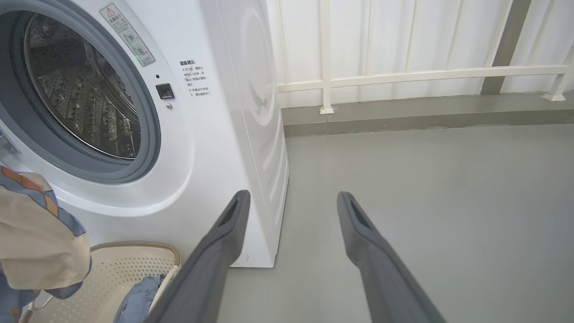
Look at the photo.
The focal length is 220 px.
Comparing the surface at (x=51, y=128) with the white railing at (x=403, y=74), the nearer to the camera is the surface at (x=51, y=128).
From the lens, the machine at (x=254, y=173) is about 41.6 cm away.
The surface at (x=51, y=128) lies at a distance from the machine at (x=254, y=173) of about 45.8 cm.
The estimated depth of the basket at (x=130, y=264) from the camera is 54.1 cm.
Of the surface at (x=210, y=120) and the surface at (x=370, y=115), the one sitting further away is the surface at (x=370, y=115).
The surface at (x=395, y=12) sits 92.8 cm from the camera.
